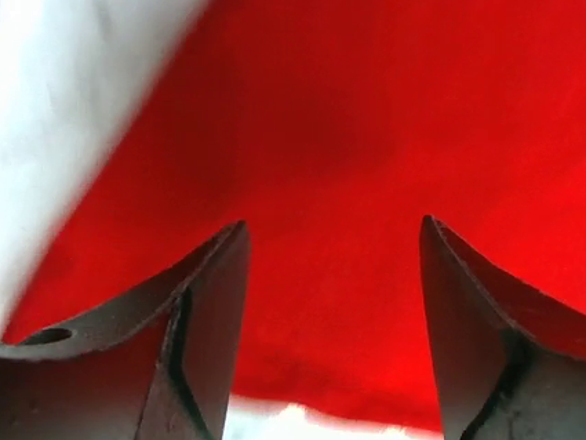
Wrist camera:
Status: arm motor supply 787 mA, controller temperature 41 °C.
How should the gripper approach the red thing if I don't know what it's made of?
Move in slowly and close the fingers gently, using only light force until it's clear how firm it is.

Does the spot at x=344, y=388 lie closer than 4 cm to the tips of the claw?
no

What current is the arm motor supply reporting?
The arm motor supply is reporting 787 mA.

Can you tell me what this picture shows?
Two dark gripper fingers reach in from the bottom corners over a blurry, smooth red surface, with pale white areas at the upper left and along the bottom.

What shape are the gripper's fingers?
They are wedge-like, narrowing toward rounded tips.

